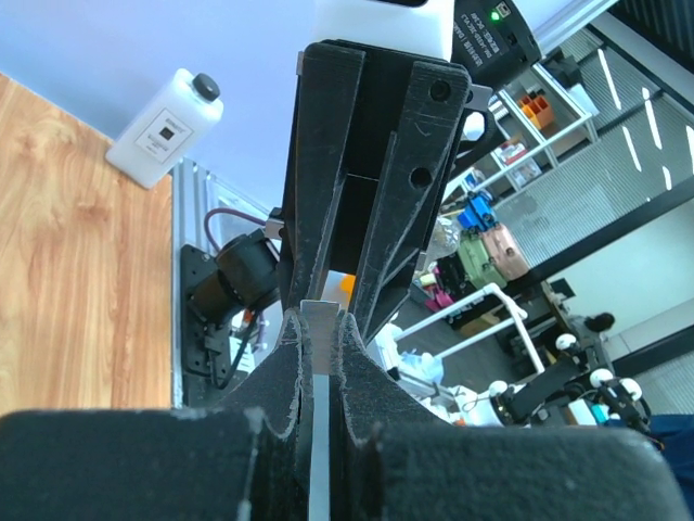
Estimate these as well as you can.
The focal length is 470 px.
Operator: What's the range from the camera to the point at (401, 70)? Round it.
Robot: The point at (401, 70) sits about 0.18 meters away.
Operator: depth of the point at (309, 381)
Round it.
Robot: 0.09 meters or so.
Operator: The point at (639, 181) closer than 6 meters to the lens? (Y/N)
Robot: Y
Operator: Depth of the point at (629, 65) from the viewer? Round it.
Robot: 4.35 meters, roughly.
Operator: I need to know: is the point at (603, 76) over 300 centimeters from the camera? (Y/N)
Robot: Y
